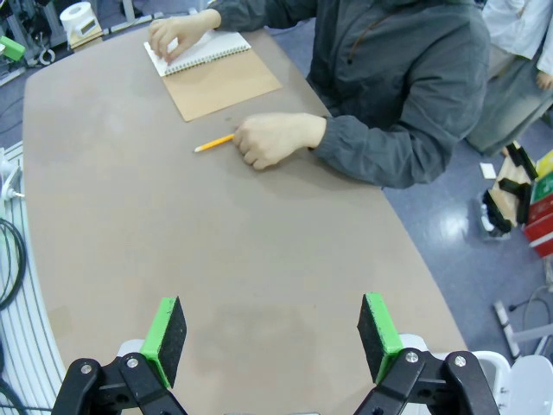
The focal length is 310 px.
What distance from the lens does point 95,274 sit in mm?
413

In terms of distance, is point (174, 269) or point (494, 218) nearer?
point (174, 269)

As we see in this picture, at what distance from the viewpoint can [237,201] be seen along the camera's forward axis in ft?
1.60

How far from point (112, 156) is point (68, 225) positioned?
0.14 m

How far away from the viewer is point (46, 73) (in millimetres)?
547

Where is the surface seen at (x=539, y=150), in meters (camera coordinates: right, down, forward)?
(2.285, -0.577, 1.988)

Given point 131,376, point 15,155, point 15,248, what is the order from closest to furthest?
point 131,376 → point 15,248 → point 15,155

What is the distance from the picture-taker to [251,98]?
0.57 metres

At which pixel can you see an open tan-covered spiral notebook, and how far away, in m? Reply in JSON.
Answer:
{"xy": [212, 65], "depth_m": 0.591}

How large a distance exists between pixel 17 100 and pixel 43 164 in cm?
179.7

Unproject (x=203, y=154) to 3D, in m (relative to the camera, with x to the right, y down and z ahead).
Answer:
(-0.122, -0.104, 0.511)

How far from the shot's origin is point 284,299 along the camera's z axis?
441mm

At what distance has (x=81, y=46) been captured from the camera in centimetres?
136.5

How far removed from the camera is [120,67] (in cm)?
56.7

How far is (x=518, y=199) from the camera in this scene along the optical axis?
166.6 cm

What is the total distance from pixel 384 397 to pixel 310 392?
377mm

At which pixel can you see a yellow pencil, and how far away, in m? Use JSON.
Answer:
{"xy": [213, 143], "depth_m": 0.513}

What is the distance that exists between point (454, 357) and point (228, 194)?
43.4cm

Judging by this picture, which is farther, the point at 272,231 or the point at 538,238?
the point at 538,238
